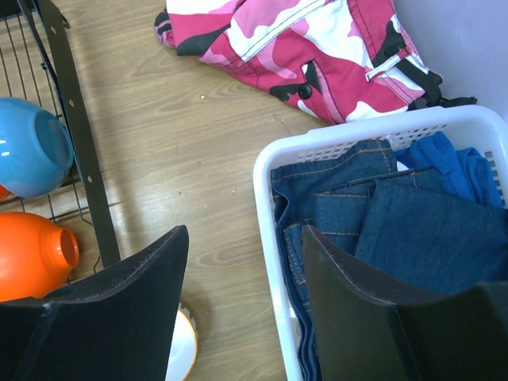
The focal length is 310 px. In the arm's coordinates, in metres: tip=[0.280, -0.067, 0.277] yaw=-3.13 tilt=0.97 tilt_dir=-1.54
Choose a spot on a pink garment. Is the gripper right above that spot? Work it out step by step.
Pink garment: at (327, 55)
Spot straight below the gripper: (258, 227)
Error right in the picture ≈ 0.083 m
Error up in the picture ≈ 0.195 m
Picture right, in the arm's axes = (cos(yaw), sin(yaw)) = (cos(-3.13), sin(-3.13)) = (-1.000, -0.012)
Picture up, in the arm's axes = (-sin(yaw), cos(yaw)) = (0.012, -1.000)
Move = error right × picture right + error up × picture up = 0.083 × (-1.000, -0.012) + 0.195 × (0.012, -1.000) = (-0.081, -0.196) m
Goal = tip + move = (0.280, -0.067) + (-0.081, -0.196) = (0.199, -0.263) m
Distance to move = √((-0.081)² + (-0.196)²) = 0.212 m
Lined up (within 0.02 m)? 0.212 ≥ 0.02, so no
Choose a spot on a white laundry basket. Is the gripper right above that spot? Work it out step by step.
White laundry basket: at (471, 126)
Spot straight below the gripper: (258, 227)
Error right in the picture ≈ 0.226 m
Error up in the picture ≈ 0.101 m
Picture right, in the arm's axes = (cos(yaw), sin(yaw)) = (cos(-3.13), sin(-3.13)) = (-1.000, -0.012)
Picture up, in the arm's axes = (-sin(yaw), cos(yaw)) = (0.012, -1.000)
Move = error right × picture right + error up × picture up = 0.226 × (-1.000, -0.012) + 0.101 × (0.012, -1.000) = (-0.225, -0.104) m
Goal = tip + move = (0.280, -0.067) + (-0.225, -0.104) = (0.055, -0.171) m
Distance to move = √((-0.225)² + (-0.104)²) = 0.248 m
Lined up (within 0.02 m)? 0.248 ≥ 0.02, so no
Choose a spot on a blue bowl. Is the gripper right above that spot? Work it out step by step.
Blue bowl: at (36, 147)
Spot straight below the gripper: (258, 227)
Error right in the picture ≈ -0.232 m
Error up in the picture ≈ 0.087 m
Picture right, in the arm's axes = (cos(yaw), sin(yaw)) = (cos(-3.13), sin(-3.13)) = (-1.000, -0.012)
Picture up, in the arm's axes = (-sin(yaw), cos(yaw)) = (0.012, -1.000)
Move = error right × picture right + error up × picture up = -0.232 × (-1.000, -0.012) + 0.087 × (0.012, -1.000) = (0.233, -0.084) m
Goal = tip + move = (0.280, -0.067) + (0.233, -0.084) = (0.513, -0.151) m
Distance to move = √(0.233² + (-0.084)²) = 0.248 m
Lined up (within 0.02 m)? 0.248 ≥ 0.02, so no
